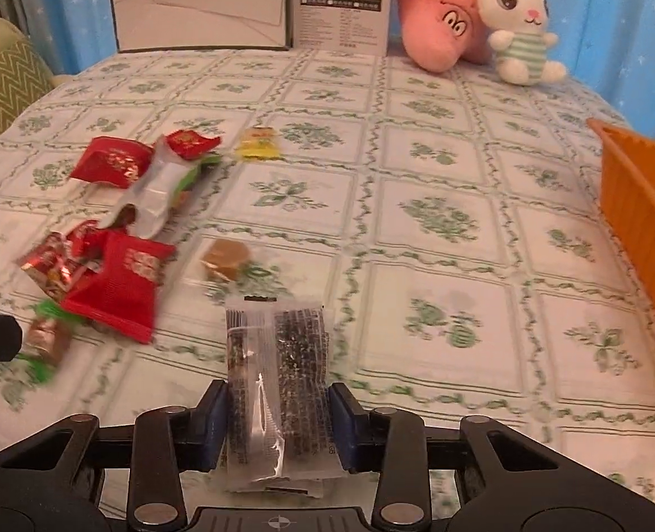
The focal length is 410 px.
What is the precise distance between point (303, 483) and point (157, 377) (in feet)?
0.284

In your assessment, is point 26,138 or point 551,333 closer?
point 551,333

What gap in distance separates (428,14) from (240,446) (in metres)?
0.558

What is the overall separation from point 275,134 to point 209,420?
0.887 feet

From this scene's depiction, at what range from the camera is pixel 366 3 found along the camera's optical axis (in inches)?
19.18

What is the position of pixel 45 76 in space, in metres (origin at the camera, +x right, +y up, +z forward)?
(-0.823, 0.594, 0.967)

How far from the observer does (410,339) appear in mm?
197

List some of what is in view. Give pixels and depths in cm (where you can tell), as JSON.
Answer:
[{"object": "clear dark packet", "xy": [276, 386]}, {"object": "red snack packet", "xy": [122, 290], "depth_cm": 18.2}, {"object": "yellow sweet", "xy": [259, 142], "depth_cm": 30.7}, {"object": "caramel", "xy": [222, 258], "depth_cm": 21.0}]

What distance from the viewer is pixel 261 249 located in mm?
236

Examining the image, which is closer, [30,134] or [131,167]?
[131,167]

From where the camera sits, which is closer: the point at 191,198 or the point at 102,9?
the point at 191,198

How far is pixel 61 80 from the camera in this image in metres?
1.006

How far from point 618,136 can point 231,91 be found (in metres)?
0.369

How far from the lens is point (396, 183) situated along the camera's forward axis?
0.295 m

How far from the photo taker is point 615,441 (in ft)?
0.517

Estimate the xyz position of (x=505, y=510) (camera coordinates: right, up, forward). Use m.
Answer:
(0.030, -0.038, 0.055)

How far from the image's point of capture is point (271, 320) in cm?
15.2

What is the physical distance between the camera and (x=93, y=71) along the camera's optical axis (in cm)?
47.8
